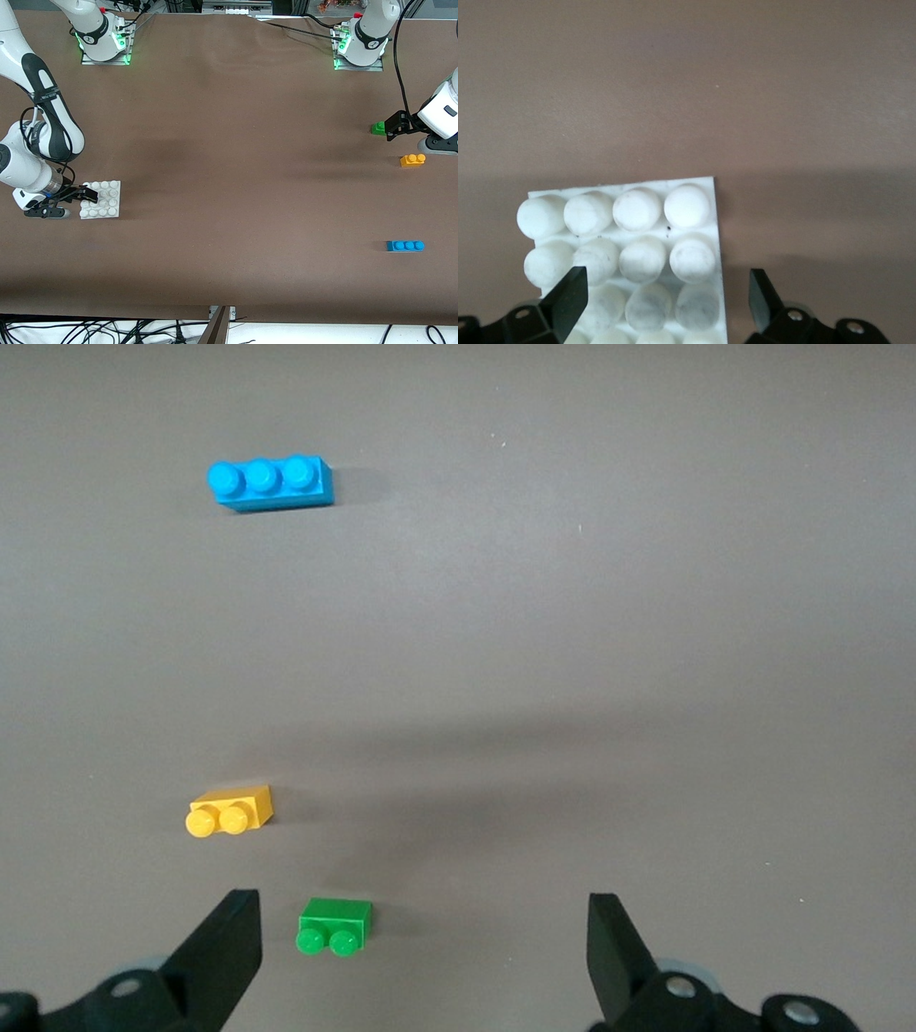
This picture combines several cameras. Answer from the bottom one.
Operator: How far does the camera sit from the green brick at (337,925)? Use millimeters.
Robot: 526mm
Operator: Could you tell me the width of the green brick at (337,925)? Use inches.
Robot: 2.6in
